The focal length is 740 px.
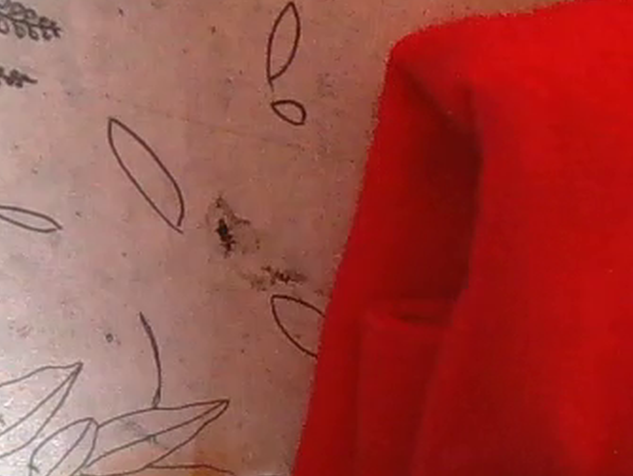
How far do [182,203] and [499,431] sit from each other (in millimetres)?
43

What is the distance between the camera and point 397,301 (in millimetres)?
82

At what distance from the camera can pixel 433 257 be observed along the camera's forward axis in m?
0.081

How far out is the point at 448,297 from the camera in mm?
81

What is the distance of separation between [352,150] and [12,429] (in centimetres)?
5.1

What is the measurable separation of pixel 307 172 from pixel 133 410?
0.035m

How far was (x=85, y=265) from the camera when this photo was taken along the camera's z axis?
8.2cm

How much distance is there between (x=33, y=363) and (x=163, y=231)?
0.021 m

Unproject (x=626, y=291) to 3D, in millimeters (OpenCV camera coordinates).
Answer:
(34, 6, 78)

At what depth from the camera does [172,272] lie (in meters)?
0.083

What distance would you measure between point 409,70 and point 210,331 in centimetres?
3.6

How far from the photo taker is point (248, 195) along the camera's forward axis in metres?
0.081

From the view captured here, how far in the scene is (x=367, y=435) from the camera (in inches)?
3.35

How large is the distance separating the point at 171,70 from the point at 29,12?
0.54 inches

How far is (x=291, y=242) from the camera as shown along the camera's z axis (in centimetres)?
8.3

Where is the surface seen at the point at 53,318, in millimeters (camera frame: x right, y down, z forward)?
(-29, 9, 83)

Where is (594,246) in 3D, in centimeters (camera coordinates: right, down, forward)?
(2.9, 0.1, 7.5)

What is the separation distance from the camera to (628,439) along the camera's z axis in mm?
85
